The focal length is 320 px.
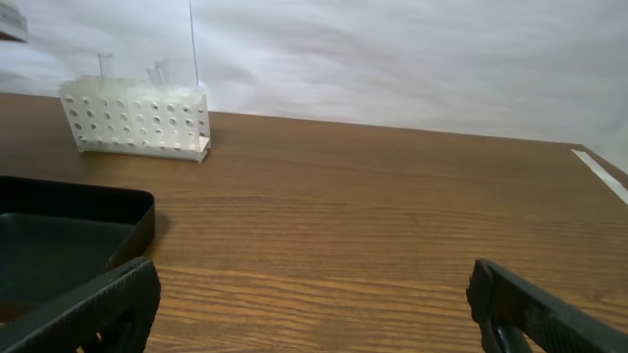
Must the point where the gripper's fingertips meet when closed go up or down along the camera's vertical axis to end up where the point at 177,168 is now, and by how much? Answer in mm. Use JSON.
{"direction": "up", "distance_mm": 47}

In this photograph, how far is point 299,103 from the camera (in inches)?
24.09

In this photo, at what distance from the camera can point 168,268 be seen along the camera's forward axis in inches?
11.97

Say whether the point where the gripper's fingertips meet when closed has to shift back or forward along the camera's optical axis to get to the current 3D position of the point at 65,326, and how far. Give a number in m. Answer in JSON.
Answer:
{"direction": "back", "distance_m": 0.034}

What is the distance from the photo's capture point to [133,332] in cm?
8.9

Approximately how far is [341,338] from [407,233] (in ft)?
0.519

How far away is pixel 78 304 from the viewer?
0.071 m

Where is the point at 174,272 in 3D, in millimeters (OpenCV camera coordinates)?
(-130, 87, 300)

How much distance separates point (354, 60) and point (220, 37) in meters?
0.236

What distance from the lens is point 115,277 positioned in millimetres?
83

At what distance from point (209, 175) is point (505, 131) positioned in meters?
0.567

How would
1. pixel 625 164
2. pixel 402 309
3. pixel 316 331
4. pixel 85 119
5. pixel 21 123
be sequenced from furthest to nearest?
1. pixel 625 164
2. pixel 21 123
3. pixel 85 119
4. pixel 402 309
5. pixel 316 331

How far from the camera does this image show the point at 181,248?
32.5cm

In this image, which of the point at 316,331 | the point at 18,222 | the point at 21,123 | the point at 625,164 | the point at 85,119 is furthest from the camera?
the point at 625,164

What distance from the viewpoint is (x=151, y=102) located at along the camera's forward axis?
16.54 inches

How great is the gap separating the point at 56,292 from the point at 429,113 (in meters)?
0.604

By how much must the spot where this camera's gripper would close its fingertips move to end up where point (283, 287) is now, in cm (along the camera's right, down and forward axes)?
(-2.7, 7.0, 19.8)

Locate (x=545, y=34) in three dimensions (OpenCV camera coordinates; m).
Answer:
(0.389, -0.242, 0.533)

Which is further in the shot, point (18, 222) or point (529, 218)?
point (529, 218)

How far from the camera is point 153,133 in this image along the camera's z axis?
445 millimetres

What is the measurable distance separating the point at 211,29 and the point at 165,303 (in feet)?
1.493

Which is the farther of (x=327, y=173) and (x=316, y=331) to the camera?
(x=327, y=173)

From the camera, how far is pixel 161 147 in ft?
1.497

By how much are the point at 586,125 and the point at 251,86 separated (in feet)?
2.138

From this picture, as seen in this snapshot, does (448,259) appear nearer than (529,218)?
Yes

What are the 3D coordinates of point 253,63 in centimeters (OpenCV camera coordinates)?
(-10.5, -20.8, 57.3)

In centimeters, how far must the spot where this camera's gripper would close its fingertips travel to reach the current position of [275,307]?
20.0
